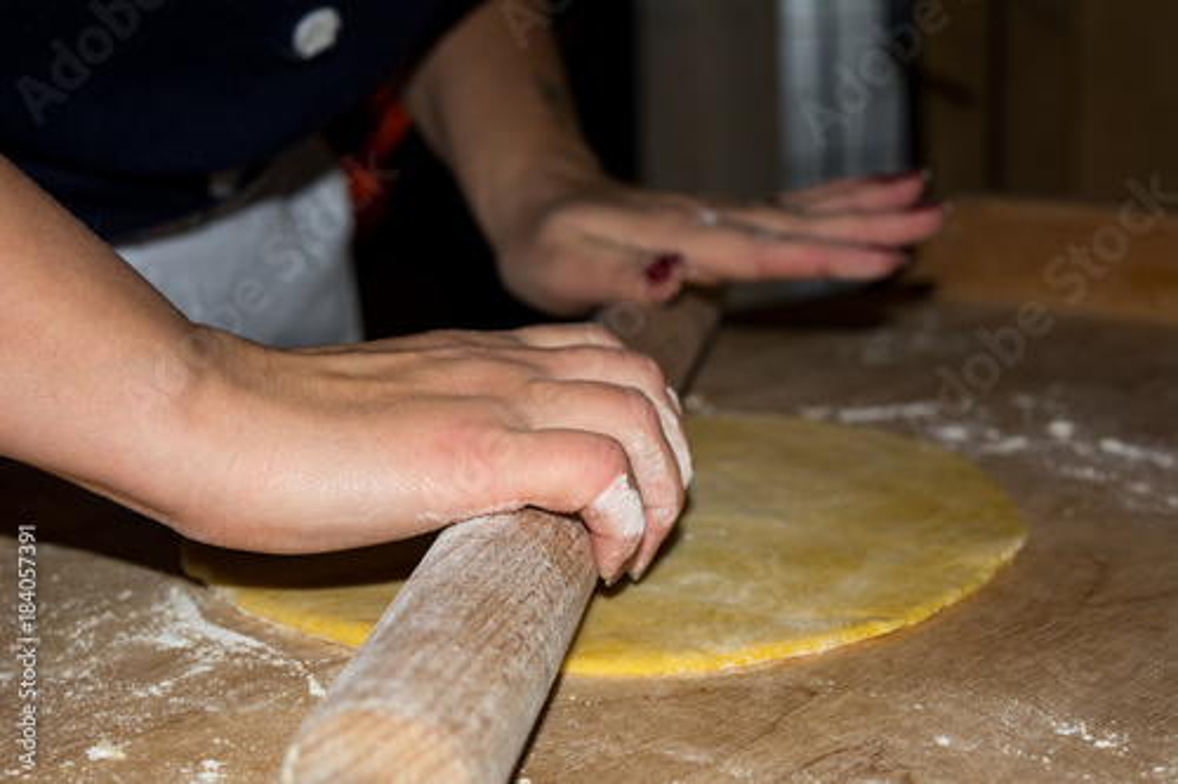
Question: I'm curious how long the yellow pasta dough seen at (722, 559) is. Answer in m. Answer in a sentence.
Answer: The length of the yellow pasta dough seen at (722, 559) is about 0.290 m.

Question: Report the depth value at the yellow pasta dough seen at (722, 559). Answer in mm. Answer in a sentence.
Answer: The yellow pasta dough seen at (722, 559) sits 732 mm from the camera.

